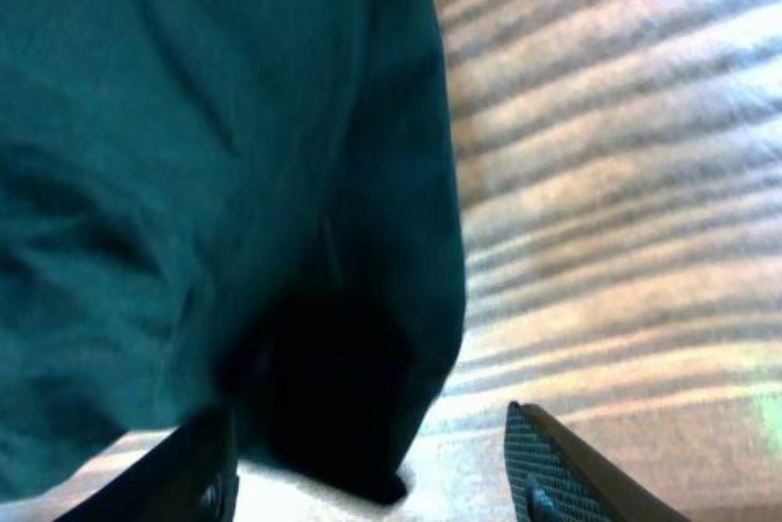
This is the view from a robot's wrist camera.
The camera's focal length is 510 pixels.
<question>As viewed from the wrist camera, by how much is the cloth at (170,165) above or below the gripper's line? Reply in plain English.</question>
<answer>Target offset 4.4 centimetres up.</answer>
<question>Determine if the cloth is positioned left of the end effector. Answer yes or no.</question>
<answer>yes</answer>
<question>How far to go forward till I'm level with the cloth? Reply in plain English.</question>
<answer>Roughly 2.1 centimetres.</answer>
